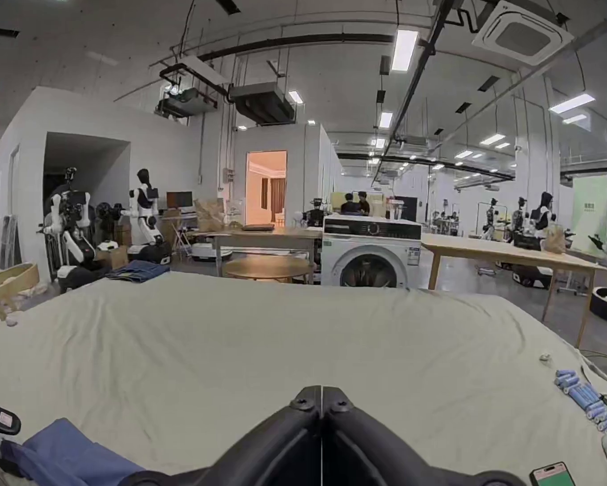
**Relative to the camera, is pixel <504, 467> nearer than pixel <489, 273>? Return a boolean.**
true

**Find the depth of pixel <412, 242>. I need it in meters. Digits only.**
1.35

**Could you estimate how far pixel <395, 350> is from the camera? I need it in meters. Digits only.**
0.54

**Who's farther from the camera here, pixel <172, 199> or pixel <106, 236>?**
pixel <172, 199>

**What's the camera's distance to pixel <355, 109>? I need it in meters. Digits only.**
7.91

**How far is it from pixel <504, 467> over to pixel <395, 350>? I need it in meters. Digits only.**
0.38

